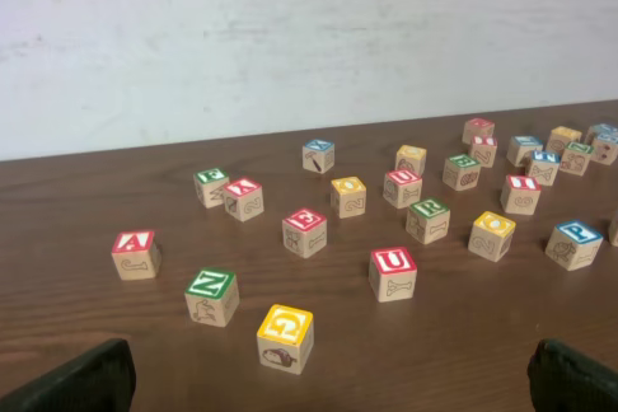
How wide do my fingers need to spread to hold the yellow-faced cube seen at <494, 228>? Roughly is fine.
It's about 35 mm across.

